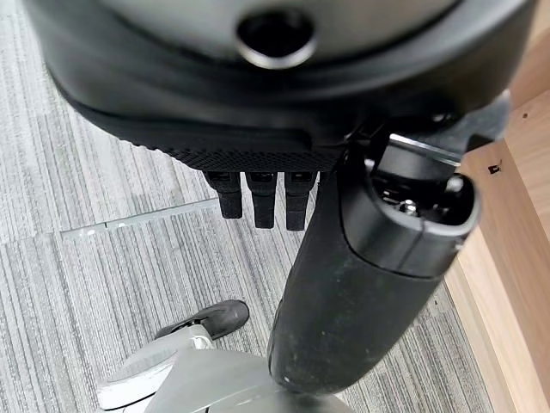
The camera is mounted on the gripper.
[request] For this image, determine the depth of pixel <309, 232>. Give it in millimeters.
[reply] 78 mm
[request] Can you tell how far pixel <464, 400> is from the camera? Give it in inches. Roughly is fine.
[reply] 25 in
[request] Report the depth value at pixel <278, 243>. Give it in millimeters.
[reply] 599 mm
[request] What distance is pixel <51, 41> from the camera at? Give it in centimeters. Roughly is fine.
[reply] 4 cm
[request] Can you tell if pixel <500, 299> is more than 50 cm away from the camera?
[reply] Yes
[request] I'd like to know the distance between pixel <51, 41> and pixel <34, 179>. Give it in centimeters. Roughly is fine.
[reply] 64 cm
